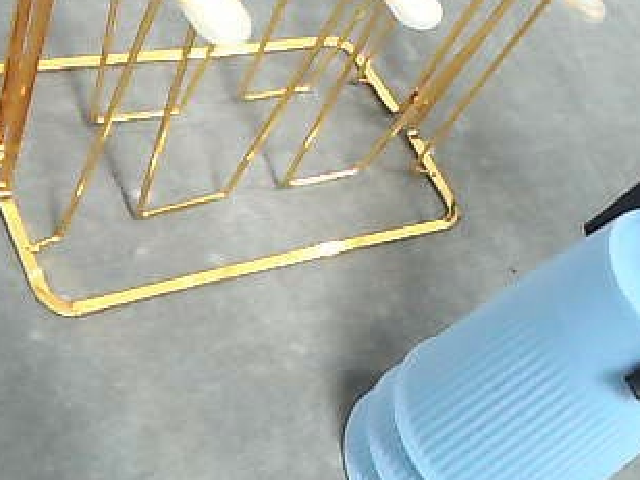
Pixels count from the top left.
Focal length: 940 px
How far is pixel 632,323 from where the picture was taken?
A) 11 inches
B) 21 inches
A

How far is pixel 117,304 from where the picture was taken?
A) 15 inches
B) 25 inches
A

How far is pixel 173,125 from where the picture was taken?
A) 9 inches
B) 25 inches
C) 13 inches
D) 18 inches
D

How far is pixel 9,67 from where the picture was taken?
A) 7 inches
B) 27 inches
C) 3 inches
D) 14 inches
D

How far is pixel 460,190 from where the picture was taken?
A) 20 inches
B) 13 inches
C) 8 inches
A

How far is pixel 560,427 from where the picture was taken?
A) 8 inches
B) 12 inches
B

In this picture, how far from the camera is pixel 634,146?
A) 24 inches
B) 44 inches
A

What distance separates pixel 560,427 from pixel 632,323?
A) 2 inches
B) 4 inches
A

